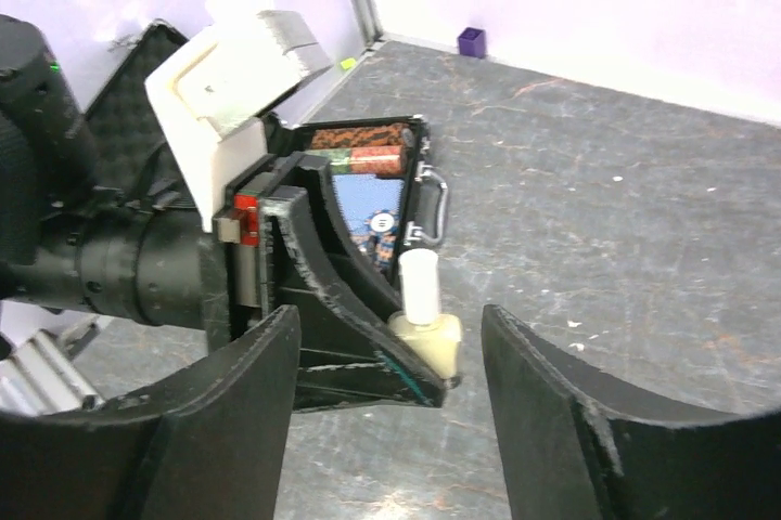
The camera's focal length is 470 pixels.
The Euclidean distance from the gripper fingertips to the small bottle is 65 mm.
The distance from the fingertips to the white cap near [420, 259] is 53 mm.
